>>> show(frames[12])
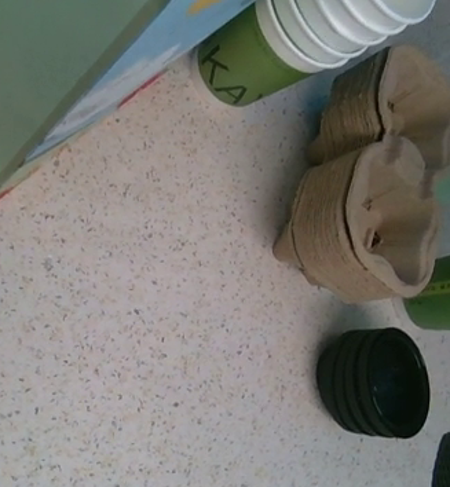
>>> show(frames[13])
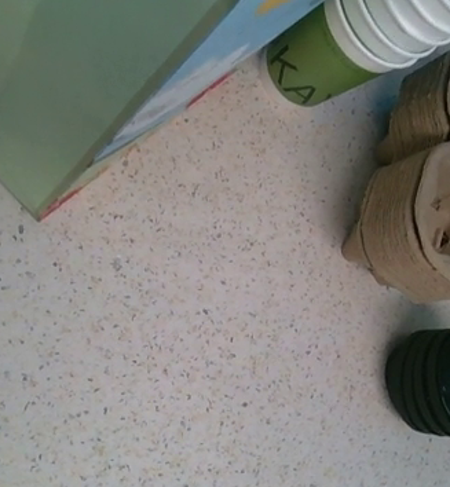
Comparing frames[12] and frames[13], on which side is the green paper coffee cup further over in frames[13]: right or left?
Right.

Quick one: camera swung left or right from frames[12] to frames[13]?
Left.

